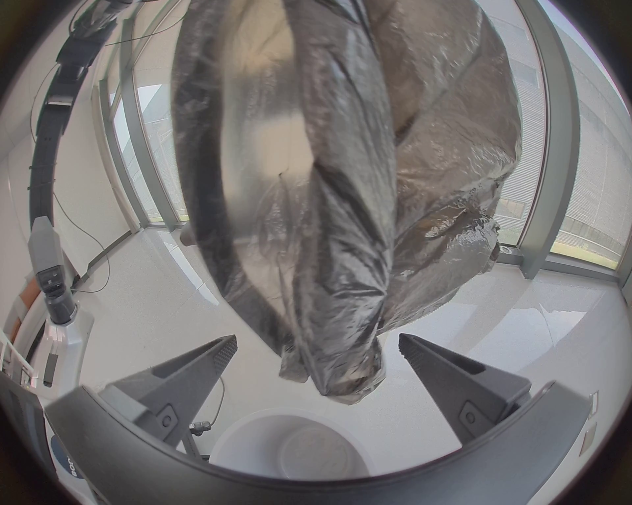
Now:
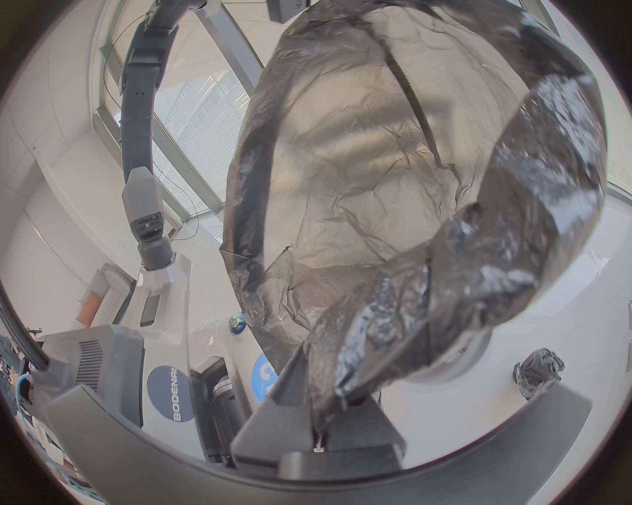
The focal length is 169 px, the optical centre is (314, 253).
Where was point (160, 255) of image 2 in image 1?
[60, 312]
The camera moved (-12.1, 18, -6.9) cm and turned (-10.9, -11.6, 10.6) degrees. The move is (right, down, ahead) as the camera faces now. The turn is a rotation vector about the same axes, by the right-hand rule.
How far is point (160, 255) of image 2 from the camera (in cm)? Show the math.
In image 1: (60, 312)
Lens distortion: too large to triangulate
Depth by eye ≈ 30.5 cm
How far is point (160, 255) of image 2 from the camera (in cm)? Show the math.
In image 1: (60, 312)
Lens distortion: too large to triangulate
Depth by eye ≈ 30.6 cm
